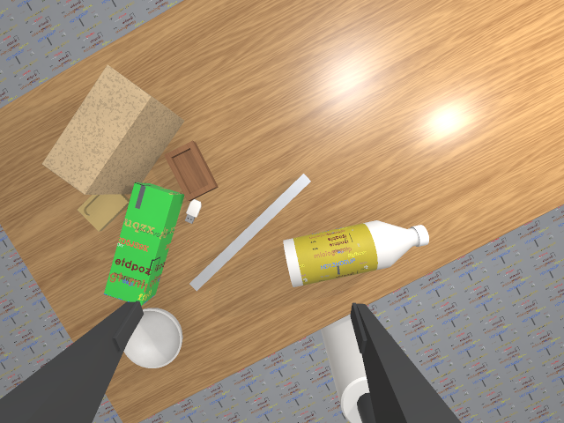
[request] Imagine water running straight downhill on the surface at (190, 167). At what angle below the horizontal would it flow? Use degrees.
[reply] 0°
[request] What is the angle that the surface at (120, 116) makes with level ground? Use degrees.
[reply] 0°
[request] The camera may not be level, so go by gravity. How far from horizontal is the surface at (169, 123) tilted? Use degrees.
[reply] 90°
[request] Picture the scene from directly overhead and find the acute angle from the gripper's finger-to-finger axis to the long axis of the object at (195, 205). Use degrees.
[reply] 67°
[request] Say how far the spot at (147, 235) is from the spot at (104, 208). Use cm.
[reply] 10.0 cm
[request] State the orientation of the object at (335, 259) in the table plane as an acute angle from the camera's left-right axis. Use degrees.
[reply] 12°
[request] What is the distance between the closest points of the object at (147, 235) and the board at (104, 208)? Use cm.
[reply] 2.0 cm
